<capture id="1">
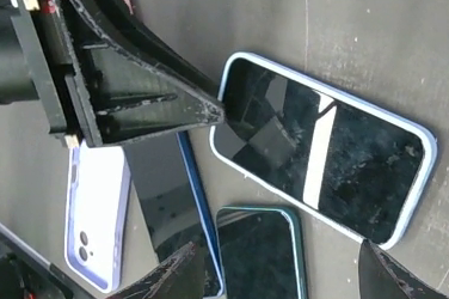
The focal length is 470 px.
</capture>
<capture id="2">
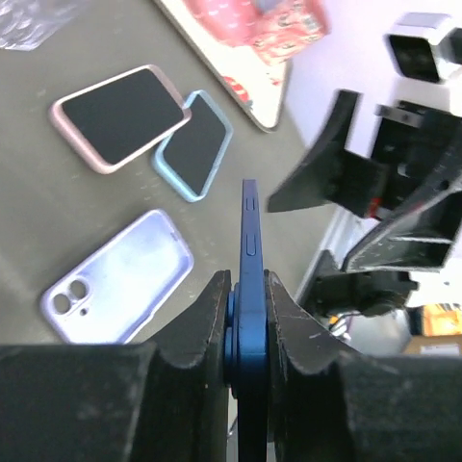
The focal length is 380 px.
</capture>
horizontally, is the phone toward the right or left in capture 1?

right

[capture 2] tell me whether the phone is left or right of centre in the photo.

left

